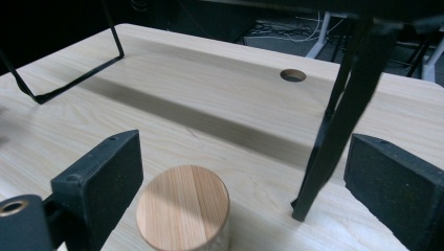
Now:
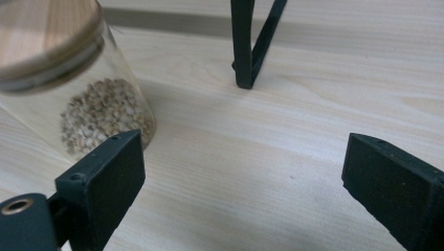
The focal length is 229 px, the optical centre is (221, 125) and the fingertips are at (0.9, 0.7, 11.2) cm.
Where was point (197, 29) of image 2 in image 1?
[256, 146]
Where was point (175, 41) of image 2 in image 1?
[239, 155]
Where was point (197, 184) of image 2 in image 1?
out of view
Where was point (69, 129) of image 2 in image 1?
out of view
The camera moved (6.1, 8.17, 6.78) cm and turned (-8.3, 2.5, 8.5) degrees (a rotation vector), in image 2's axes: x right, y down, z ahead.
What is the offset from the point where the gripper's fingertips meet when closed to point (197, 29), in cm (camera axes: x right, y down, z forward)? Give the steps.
Match in image 1: (256, 146)
Lens distortion: small
Without the rotation = (256, 146) rotated by (8.3, -2.5, -8.5) degrees = (246, 108)
Parallax in y = 108 - 29 = 79 px
Pixels from centre = 108 - 125 = -17 px
Depth = (focal length · move down - pixels from centre · move ahead) / parallax = (229 · 8.17 - (-17) · 6.78) / 79 = (1870.93 - (-115.26)) / 79 = 1986.19 / 79 = 25.1 cm
Right of the camera = (x - centre x) · depth / focal length = (197 - 221) · 25.1 / 229 = -2.6 cm
Down from the camera = (y - centre y) · depth / focal length = (29 - 125) · 25.1 / 229 = -10.5 cm
Offset = (right, down, depth) - fingertips = (-2.6, -10.5, 25.1) - (0.9, 0.7, 11.2) = (-3.5, -11.2, 13.9) cm
Between the fingers? no
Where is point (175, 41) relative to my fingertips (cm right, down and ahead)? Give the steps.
Match in image 1: (239, 155)
Lens distortion: small
Without the rotation = (239, 155) rotated by (8.3, -2.5, -8.5) degrees = (231, 120)
Parallax in y = 120 - 41 = 79 px
Pixels from centre = 120 - 125 = -5 px
Depth = (focal length · move down - pixels from centre · move ahead) / parallax = (229 · 8.17 - (-5) · 6.78) / 79 = (1870.93 - (-33.9)) / 79 = 1904.83 / 79 = 24.1 cm
Right of the camera = (x - centre x) · depth / focal length = (175 - 221) · 24.1 / 229 = -4.8 cm
Down from the camera = (y - centre y) · depth / focal length = (41 - 125) · 24.1 / 229 = -8.8 cm
Offset = (right, down, depth) - fingertips = (-4.8, -8.8, 24.1) - (0.9, 0.7, 11.2) = (-5.7, -9.5, 12.9) cm
Between the fingers? no
